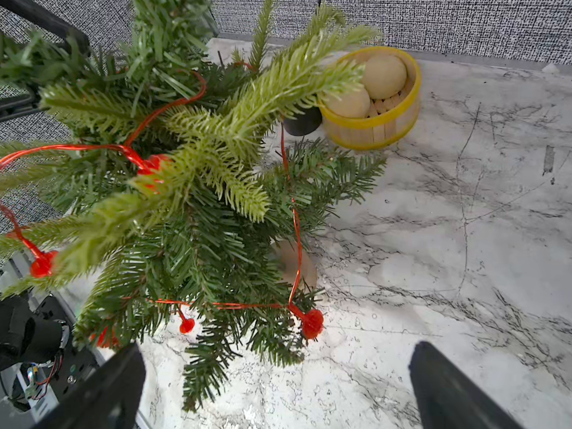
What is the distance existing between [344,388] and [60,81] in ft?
1.253

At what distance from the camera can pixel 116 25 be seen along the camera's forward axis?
68.7cm

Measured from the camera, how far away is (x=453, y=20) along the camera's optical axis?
464 mm

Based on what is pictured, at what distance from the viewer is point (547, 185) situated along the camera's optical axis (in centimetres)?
38.5

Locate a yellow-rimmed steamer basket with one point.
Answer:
(370, 97)

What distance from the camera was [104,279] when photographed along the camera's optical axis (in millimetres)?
196

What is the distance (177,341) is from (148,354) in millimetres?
53

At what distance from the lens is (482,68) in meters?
0.493

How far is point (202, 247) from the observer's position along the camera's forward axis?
18.6 cm

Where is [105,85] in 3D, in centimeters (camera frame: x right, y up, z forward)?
(-9.0, 6.0, 13.9)

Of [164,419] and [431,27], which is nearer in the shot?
[164,419]

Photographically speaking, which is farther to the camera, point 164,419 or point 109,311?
point 164,419

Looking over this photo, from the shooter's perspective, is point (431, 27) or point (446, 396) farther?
point (431, 27)

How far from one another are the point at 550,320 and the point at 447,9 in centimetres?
43.3

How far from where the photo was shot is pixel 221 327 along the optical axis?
210mm

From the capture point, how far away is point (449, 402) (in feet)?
0.275

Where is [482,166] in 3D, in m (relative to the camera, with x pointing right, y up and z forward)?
(0.280, 0.066, 0.422)

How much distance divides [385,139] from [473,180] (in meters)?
0.136
